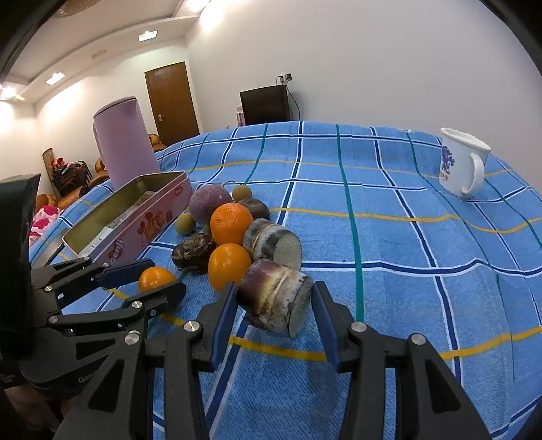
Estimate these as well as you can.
Looking at the cloth-covered table at (373, 203) and the spot at pixel (417, 324), what sits nearer the lens is the spot at pixel (417, 324).
Of the spot at pixel (331, 97) and the spot at pixel (226, 168), the one sitting further away is the spot at pixel (331, 97).
A string stretched from the cloth-covered table at (373, 203) to the spot at pixel (295, 220) would measure 10.5 cm.
Looking through the camera, the spot at pixel (295, 220) is about 22.6 cm away.
